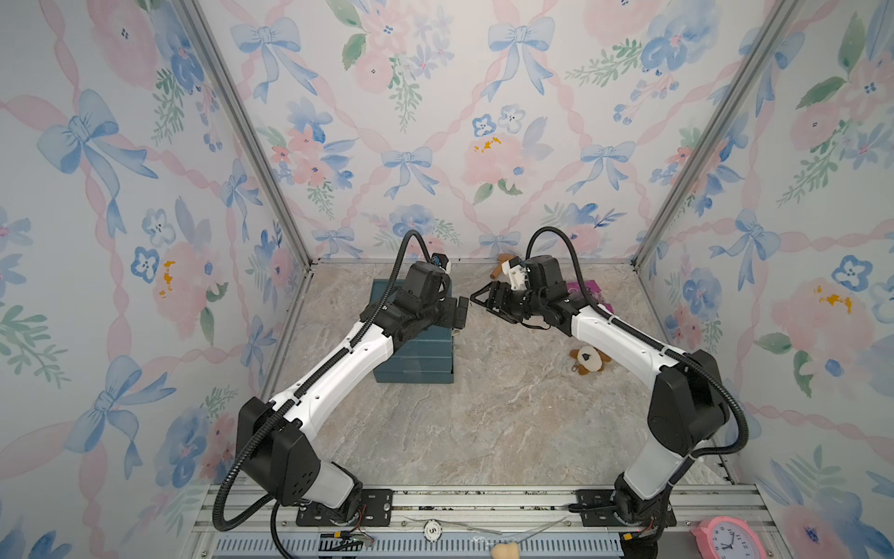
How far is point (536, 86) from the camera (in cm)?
84.5
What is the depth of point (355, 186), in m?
1.047
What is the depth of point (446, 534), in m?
0.730
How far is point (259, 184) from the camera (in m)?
0.986
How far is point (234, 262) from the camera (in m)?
0.871
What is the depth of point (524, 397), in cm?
92.5
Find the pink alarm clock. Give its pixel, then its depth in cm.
(719, 537), 70.6 cm
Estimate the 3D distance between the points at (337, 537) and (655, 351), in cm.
72.3
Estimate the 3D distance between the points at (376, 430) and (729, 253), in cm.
98.9
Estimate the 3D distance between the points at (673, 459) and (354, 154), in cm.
99.2
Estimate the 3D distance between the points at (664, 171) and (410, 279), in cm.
86.6
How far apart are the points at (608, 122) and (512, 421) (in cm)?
81.4
